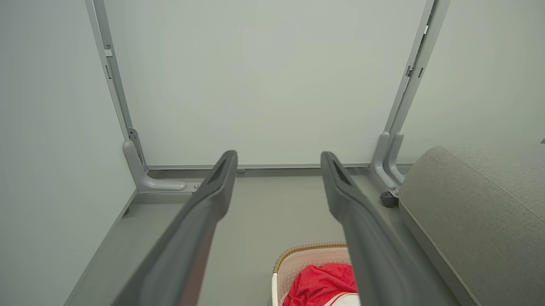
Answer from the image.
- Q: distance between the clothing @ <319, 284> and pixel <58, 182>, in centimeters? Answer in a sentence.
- The distance of the clothing @ <319, 284> from pixel <58, 182> is about 55.9cm.
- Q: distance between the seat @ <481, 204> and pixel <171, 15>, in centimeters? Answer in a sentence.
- The distance of the seat @ <481, 204> from pixel <171, 15> is about 89.5cm.
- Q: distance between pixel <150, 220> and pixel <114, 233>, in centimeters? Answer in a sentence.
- The distance of pixel <150, 220> from pixel <114, 233> is about 10.5cm.
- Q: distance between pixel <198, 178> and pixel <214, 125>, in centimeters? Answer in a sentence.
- The distance of pixel <198, 178> from pixel <214, 125> is about 25.7cm.
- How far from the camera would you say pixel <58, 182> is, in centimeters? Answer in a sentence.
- In camera coordinates, pixel <58, 182> has a depth of 38.1cm.
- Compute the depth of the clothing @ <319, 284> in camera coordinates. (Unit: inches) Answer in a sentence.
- The depth of the clothing @ <319, 284> is 17.1in.
